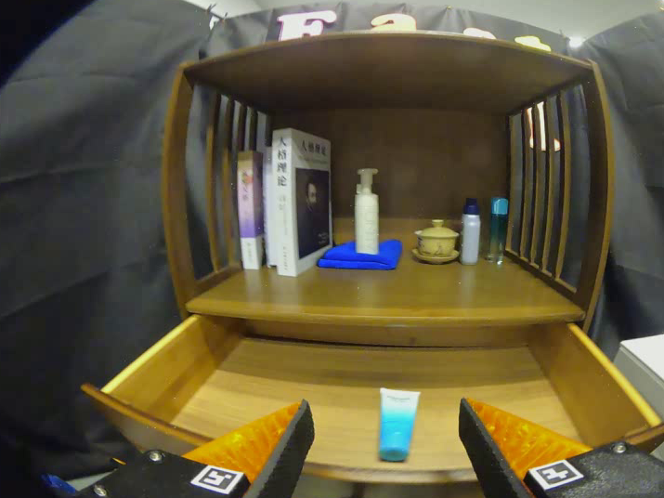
> What is the depth value of the small blue-and-white tube located at (397, 423)? (in mm)
261
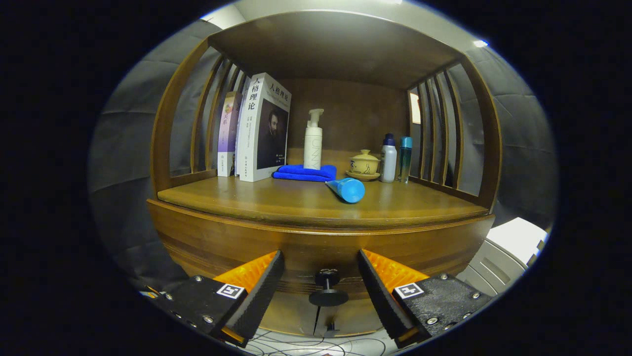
> What is the depth value of the countertop located at (276, 200)? (in mm)
194
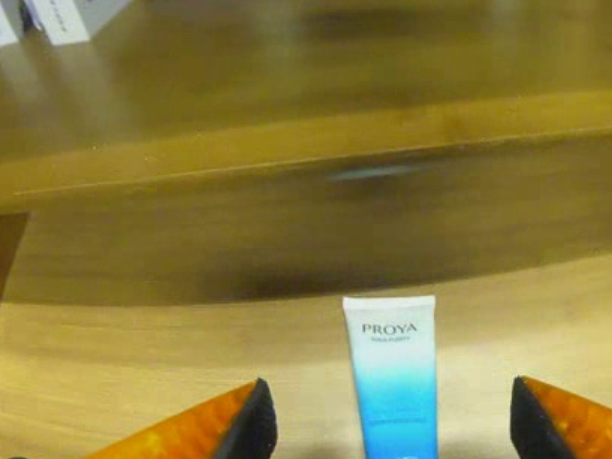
> What is the depth value of the countertop located at (344, 75)? (in mm)
204
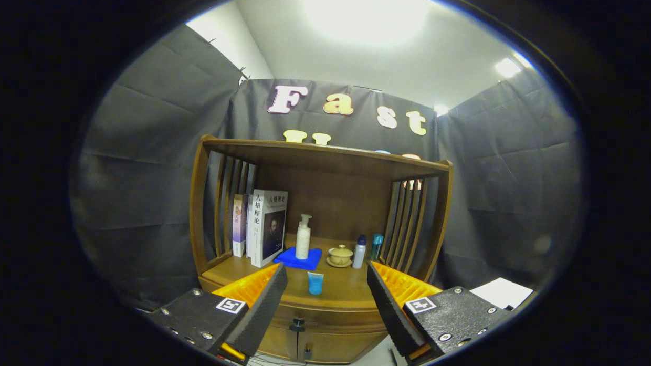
> What is the depth value of the folded blue cloth located at (308, 264)? (in mm)
477
